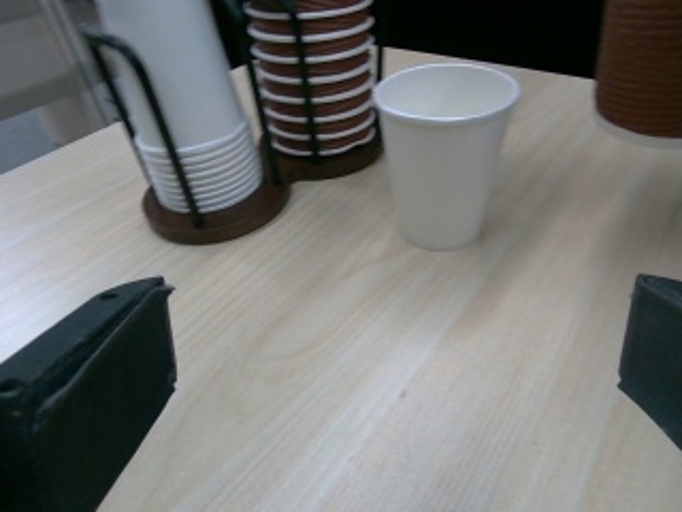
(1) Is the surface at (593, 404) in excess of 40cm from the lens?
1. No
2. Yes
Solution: 1
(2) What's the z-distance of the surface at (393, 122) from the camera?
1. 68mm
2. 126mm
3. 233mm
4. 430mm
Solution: 3
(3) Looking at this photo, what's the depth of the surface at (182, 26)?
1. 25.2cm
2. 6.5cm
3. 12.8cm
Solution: 1
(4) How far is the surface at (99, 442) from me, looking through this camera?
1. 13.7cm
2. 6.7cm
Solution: 2
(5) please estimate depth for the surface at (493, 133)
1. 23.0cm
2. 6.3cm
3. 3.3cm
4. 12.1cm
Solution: 1
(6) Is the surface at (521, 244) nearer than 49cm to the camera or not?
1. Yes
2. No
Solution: 1
